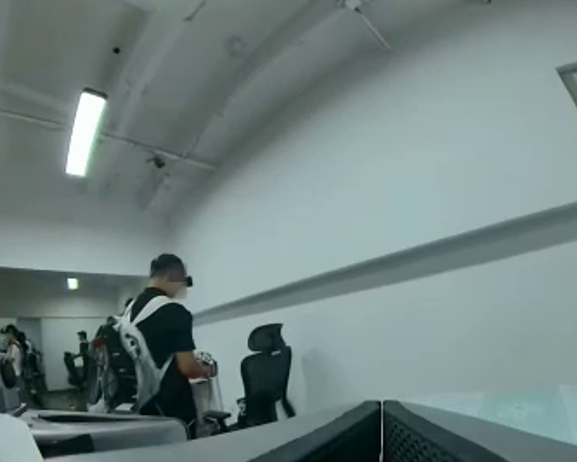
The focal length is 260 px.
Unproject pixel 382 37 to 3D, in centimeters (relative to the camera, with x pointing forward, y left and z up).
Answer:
(149.7, -50.4, 131.1)

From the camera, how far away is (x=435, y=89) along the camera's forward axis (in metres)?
1.275

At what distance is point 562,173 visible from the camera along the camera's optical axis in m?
0.710

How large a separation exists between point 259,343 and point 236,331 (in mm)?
1059

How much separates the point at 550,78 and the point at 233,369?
11.156 ft

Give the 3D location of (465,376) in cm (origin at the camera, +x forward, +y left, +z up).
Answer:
(98.4, -85.5, -75.0)

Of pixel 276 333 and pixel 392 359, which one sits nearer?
pixel 392 359

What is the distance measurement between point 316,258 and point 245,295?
0.902m

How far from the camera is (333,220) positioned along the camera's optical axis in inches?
65.68

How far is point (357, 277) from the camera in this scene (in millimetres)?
1628

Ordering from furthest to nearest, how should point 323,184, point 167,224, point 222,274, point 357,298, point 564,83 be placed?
1. point 167,224
2. point 222,274
3. point 323,184
4. point 357,298
5. point 564,83

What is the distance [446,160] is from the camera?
1157 mm

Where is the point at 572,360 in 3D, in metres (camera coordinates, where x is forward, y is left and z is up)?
(0.597, -1.208, -0.566)

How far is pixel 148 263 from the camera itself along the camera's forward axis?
3887 mm

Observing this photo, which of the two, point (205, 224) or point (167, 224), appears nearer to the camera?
point (205, 224)

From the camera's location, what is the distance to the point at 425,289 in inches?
49.61

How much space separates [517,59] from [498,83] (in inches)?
7.84

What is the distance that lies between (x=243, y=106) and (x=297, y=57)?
2.182 ft

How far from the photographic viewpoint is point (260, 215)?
7.556 ft

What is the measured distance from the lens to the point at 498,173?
37.05 inches

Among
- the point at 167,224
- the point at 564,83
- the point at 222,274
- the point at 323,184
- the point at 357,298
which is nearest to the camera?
the point at 564,83

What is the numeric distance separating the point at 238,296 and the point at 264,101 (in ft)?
5.621
